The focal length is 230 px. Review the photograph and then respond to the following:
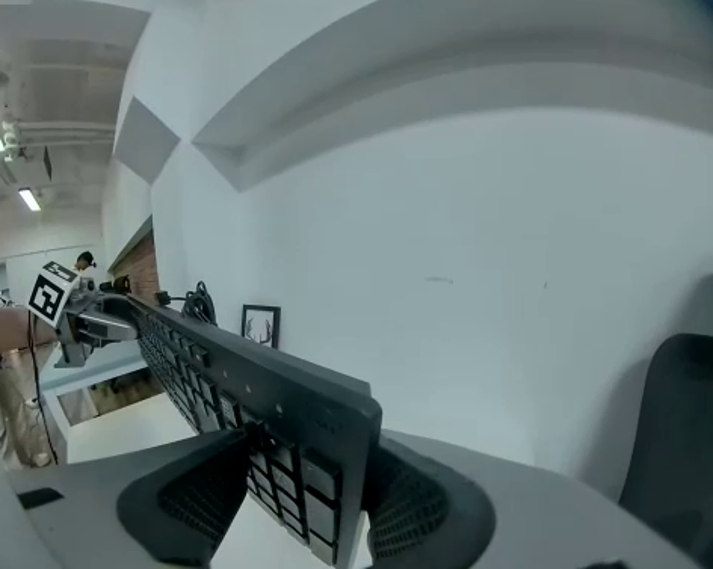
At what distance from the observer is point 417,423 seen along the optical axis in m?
0.43

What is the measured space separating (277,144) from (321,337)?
0.54 meters

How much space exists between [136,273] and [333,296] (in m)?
2.37

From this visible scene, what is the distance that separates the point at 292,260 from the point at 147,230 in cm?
135.0

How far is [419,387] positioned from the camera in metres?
0.44

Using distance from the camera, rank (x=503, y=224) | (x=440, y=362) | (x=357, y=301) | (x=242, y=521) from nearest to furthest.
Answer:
(x=242, y=521), (x=503, y=224), (x=440, y=362), (x=357, y=301)

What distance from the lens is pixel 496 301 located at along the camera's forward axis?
0.37 metres

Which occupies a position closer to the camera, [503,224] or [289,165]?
[503,224]

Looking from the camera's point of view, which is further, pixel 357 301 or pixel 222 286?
pixel 222 286

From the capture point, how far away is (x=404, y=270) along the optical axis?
443mm

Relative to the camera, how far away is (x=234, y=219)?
658 mm

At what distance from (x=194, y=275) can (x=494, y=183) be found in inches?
28.35

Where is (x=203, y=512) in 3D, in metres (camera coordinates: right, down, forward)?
(-0.057, 0.091, 0.050)

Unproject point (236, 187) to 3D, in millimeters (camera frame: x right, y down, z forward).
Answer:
(-374, -327, 658)

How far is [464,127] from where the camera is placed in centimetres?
36.2

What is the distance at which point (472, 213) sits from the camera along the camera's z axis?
377mm

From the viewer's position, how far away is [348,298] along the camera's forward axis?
507 mm

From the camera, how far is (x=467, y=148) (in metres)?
0.36

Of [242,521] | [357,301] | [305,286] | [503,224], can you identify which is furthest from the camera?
[305,286]

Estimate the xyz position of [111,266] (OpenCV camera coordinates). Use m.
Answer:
(-3.273, -0.389, 2.034)

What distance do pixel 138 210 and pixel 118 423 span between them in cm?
135.3

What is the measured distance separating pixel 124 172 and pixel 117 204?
1.636 feet

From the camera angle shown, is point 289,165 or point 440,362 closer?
point 440,362
